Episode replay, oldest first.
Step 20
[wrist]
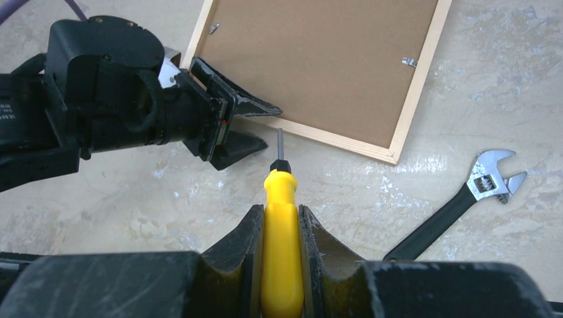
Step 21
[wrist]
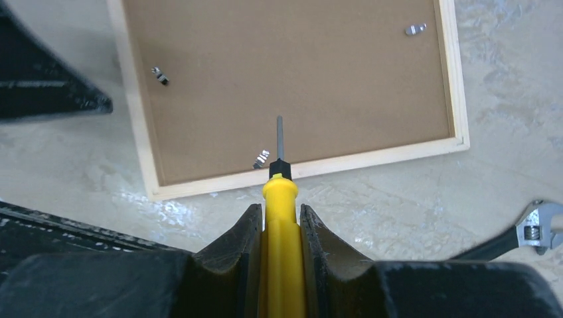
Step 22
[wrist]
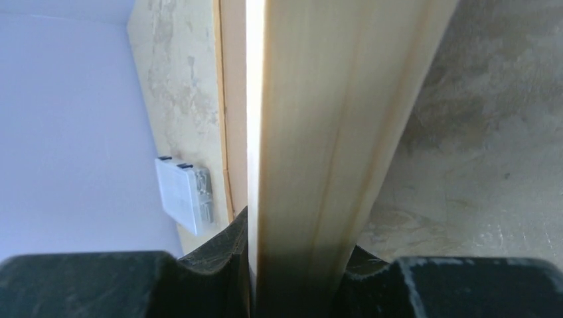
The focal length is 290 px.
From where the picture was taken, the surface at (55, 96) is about 691 mm away.
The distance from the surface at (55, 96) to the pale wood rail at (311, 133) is 870 mm.
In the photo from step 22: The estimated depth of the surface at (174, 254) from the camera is 809 mm.
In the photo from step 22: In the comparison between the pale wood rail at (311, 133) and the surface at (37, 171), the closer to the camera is the pale wood rail at (311, 133).
